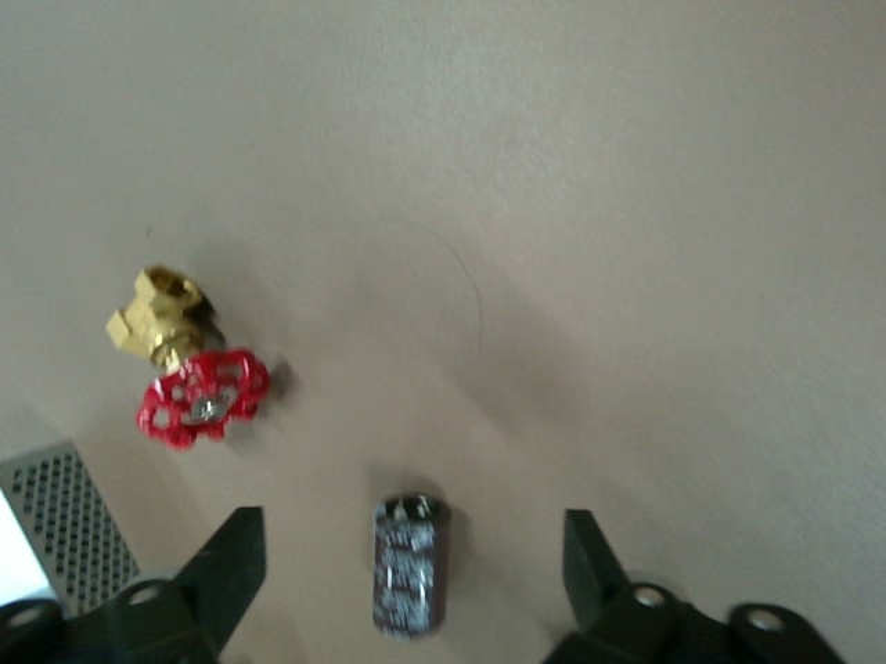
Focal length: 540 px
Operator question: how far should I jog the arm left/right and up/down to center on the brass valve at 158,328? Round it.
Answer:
Left by 0.11 m, up by 0.06 m
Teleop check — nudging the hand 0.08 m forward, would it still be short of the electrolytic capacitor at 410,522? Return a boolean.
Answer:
False
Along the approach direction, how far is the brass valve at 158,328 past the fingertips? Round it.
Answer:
0.06 m
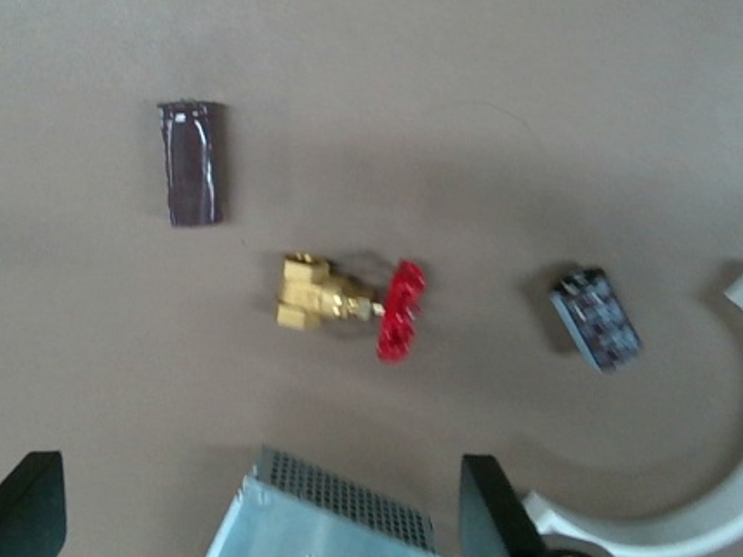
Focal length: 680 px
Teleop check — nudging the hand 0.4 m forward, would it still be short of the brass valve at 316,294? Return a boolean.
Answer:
False
